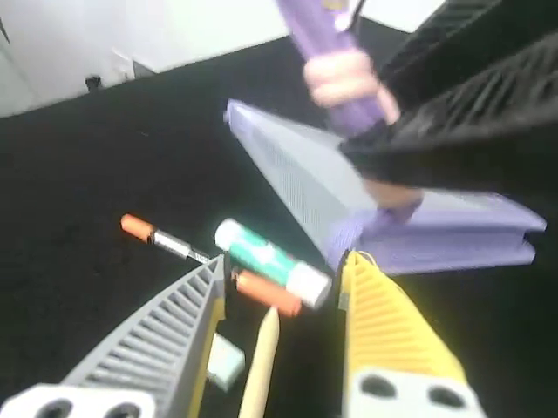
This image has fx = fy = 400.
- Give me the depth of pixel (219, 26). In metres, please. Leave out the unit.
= 0.971
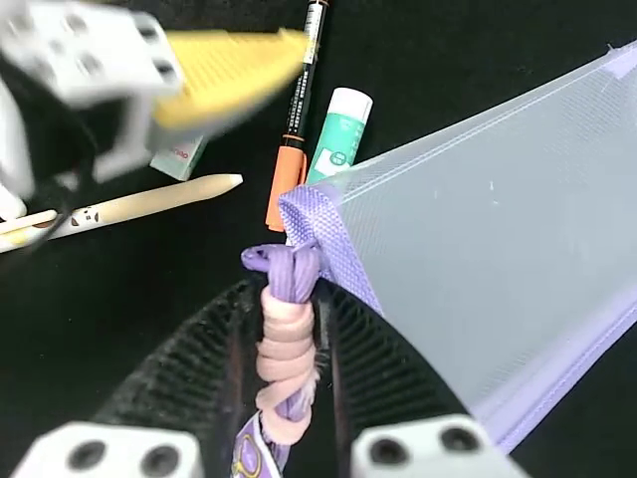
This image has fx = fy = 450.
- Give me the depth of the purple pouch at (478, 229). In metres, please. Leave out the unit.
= 0.176
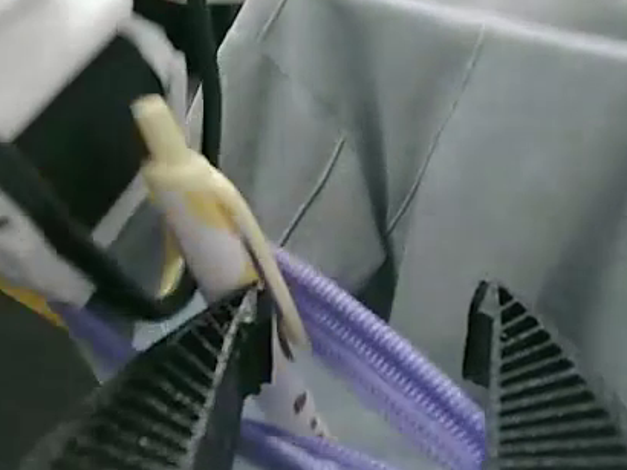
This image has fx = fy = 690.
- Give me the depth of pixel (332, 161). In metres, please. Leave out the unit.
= 0.580
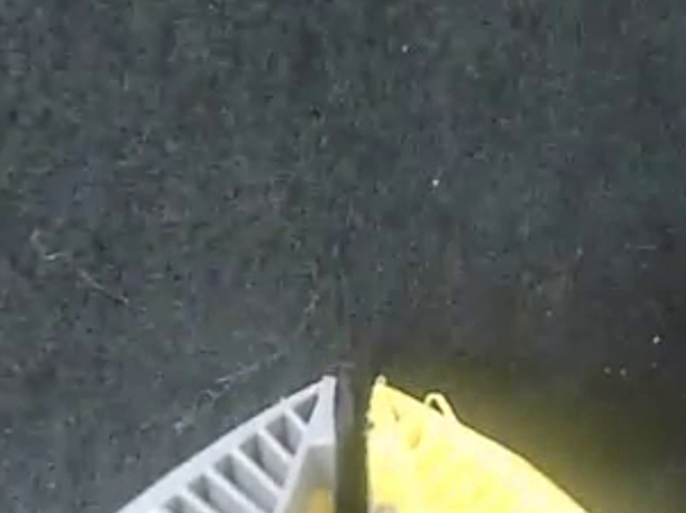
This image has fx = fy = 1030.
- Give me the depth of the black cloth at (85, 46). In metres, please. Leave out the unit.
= 0.151
